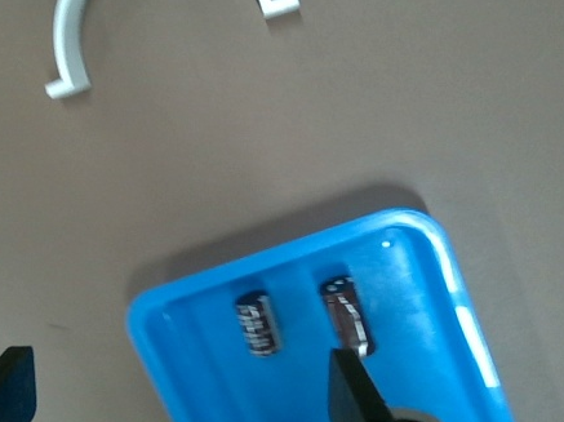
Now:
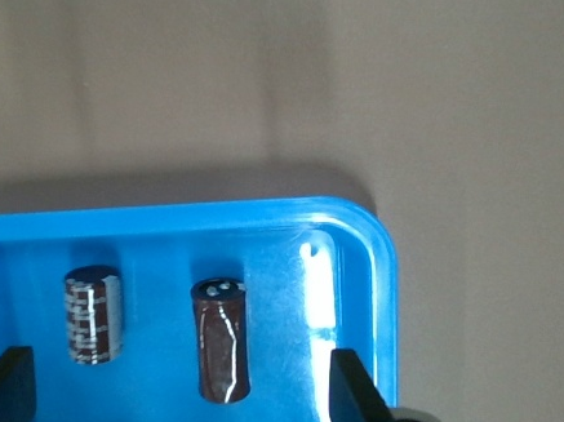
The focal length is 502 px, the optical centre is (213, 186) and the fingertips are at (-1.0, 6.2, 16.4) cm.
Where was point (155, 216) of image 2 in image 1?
[282, 252]
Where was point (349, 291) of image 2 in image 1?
[422, 263]
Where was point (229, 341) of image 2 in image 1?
[352, 317]
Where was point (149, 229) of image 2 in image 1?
[281, 261]
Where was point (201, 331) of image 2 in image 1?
[333, 315]
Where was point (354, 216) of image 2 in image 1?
[410, 216]
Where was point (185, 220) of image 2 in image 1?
[300, 248]
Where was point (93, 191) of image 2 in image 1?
[234, 246]
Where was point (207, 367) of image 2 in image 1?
[344, 337]
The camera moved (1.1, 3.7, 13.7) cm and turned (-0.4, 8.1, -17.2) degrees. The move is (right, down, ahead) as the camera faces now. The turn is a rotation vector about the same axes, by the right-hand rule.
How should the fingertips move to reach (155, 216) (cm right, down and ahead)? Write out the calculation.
In image 1: (282, 252)
Lens distortion: small
Without the rotation = (282, 252) rotated by (0.4, -8.1, 17.2) degrees = (190, 255)
Parallax in y = 255 - 216 = 39 px
Pixels from centre = 255 - 186 = 69 px
Depth = (focal length · move down - pixels from centre · move ahead) / parallax = (502 · 3.7 - 69 · 13.7) / 39 = (1857.4 - 945.3) / 39 = 912.1 / 39 = 23.4 cm
Right of the camera = (x - centre x) · depth / focal length = (155 - 213) · 23.4 / 502 = -2.7 cm
Down from the camera = (y - centre y) · depth / focal length = (216 - 186) · 23.4 / 502 = 1.4 cm
From the fingertips = (right, down, depth) - fingertips = (-2.7, 1.4, 23.4) - (-1.0, 6.2, 16.4) = (-1.7, -4.8, 7.0) cm
If I closed now, would that point be between the fingertips? no
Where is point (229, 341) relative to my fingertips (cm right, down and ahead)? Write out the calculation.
In image 1: (352, 317)
Lens distortion: small
Without the rotation = (352, 317) rotated by (0.4, -8.1, 17.2) degrees = (236, 334)
Parallax in x = 236 - 229 = 7 px, too small to triangulate
Depth by eye ≈ 25.3 cm
Right of the camera = (x - centre x) · depth / focal length = (229 - 213) · 25.3 / 502 = 0.8 cm
Down from the camera = (y - centre y) · depth / focal length = (341 - 186) · 25.3 / 502 = 7.8 cm
From the fingertips = (right, down, depth) - fingertips = (0.8, 7.8, 25.3) - (-1.0, 6.2, 16.4) = (1.8, 1.6, 8.9) cm
If I closed now, would that point be between the fingertips? no
